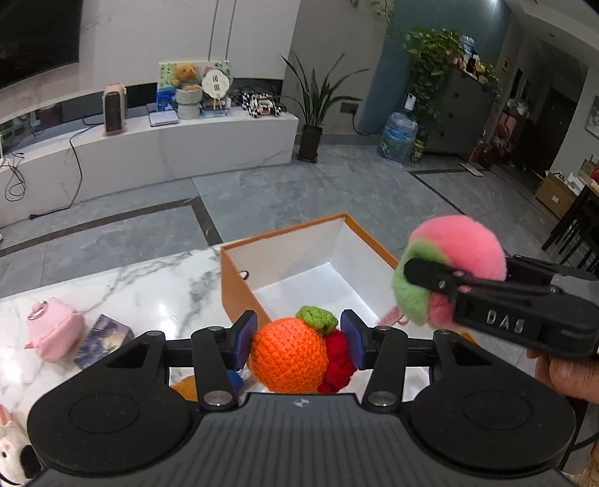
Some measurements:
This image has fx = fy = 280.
Depth of the crocheted orange fruit toy at 286,354 from the viewer? Tell me briefly. Its depth is about 11 cm.
Kindly provide the distance between the open orange box at 240,289 and the dark blue card box at 103,339. Tell me briefly. That's roughly 21 cm.
What's nearer the camera in this picture, the marble table at 150,285 or the dark blue card box at 103,339? Tell me briefly. The dark blue card box is closer.
